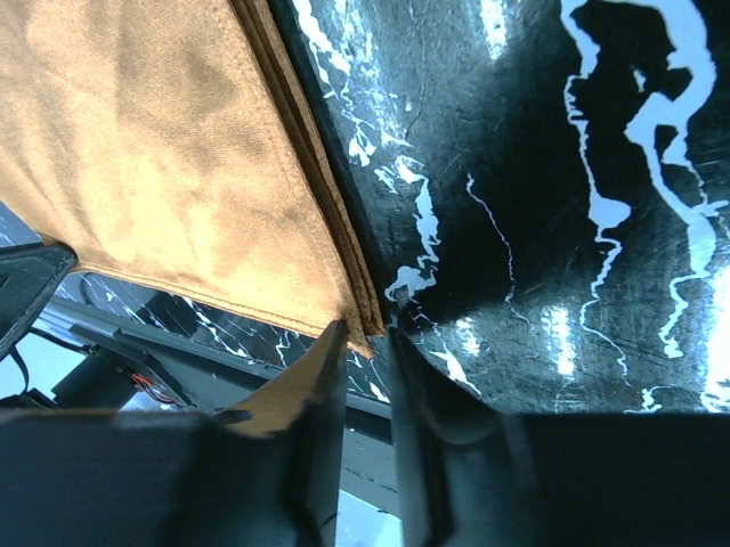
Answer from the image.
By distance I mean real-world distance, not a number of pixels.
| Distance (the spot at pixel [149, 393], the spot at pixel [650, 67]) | 20 inches |
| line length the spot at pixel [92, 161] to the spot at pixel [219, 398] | 9 inches |
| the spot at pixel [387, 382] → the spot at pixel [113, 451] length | 6 inches |
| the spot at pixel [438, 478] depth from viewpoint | 2 inches |
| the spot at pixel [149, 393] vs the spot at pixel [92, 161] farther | The spot at pixel [149, 393] |
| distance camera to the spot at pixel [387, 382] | 7 inches |
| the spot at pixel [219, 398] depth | 14 inches |
